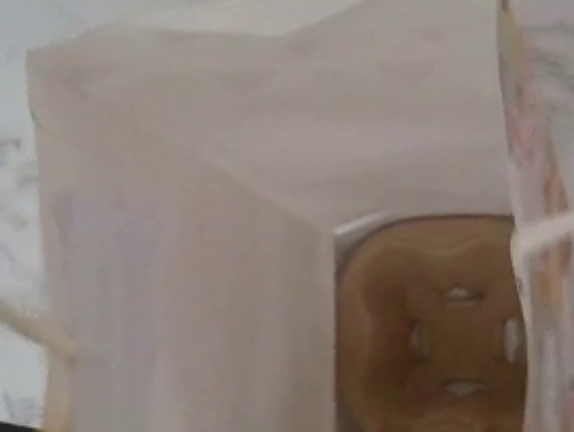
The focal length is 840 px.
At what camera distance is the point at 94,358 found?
0.217 meters

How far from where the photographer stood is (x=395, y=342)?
0.404 m

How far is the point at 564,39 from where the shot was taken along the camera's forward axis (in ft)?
1.417

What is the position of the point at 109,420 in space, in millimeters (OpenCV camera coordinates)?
(-48, 55, 222)

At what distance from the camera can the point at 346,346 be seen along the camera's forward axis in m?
0.394

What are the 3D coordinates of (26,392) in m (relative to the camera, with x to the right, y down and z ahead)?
(-0.158, 0.108, 0.506)

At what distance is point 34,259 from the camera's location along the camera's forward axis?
1.728 feet

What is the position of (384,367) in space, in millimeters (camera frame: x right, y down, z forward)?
(47, 73, 396)

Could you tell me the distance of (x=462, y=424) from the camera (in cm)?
36.2

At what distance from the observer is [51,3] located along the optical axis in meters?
0.570

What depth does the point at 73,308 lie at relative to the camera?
21.0cm

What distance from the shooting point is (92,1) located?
557mm
